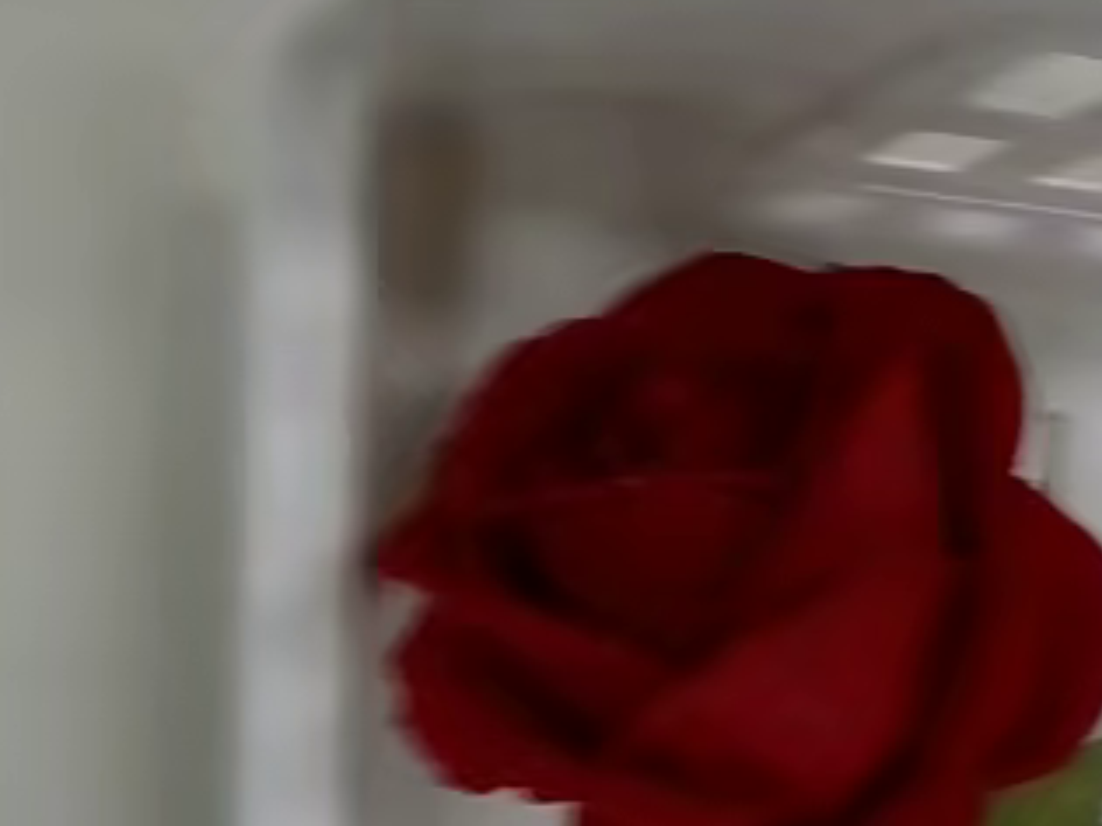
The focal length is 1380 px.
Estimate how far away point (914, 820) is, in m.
0.157
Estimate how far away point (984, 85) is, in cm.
15.3
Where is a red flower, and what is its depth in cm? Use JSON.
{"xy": [778, 617], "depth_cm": 14.7}
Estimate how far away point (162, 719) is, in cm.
20.9
